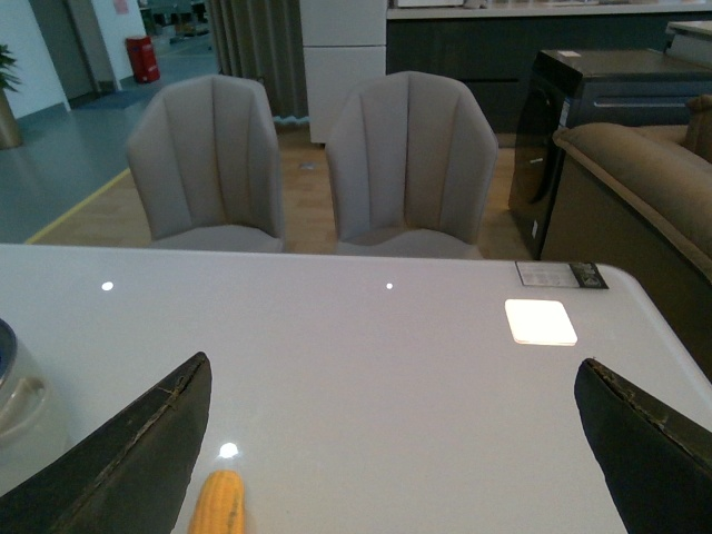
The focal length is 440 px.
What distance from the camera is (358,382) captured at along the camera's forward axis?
56.4cm

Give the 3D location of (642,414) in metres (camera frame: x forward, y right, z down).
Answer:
(0.080, 0.052, 0.026)

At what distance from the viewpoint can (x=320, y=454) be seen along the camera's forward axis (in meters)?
0.472

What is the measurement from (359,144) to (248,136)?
0.296m

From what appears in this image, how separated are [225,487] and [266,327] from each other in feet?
0.940

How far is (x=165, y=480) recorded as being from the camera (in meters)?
0.080

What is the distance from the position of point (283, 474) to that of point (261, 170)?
89.6cm

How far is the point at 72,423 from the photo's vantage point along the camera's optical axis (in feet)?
1.655

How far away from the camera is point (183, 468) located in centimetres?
8.6

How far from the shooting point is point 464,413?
52.0cm

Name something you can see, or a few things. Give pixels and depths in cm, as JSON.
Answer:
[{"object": "corn", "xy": [219, 504], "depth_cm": 37.7}]

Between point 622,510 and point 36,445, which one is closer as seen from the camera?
point 622,510

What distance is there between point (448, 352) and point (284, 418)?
0.784 feet

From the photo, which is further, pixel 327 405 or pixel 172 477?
pixel 327 405

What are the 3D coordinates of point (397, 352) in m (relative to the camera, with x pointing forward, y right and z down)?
(0.610, 0.057, 0.110)

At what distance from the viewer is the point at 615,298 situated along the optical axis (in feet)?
2.321

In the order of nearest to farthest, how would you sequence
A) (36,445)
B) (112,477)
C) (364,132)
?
(112,477) → (36,445) → (364,132)

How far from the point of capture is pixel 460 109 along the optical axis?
1090mm
